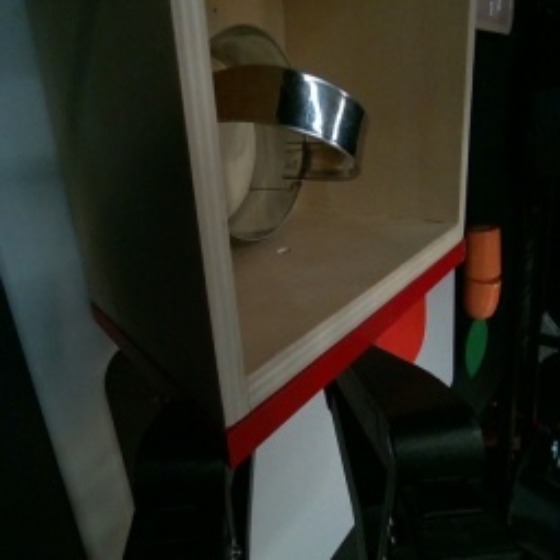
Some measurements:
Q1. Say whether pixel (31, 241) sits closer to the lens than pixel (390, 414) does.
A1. no

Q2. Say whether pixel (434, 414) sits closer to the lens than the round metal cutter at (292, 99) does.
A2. yes

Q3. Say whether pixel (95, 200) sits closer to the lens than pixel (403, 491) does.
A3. no

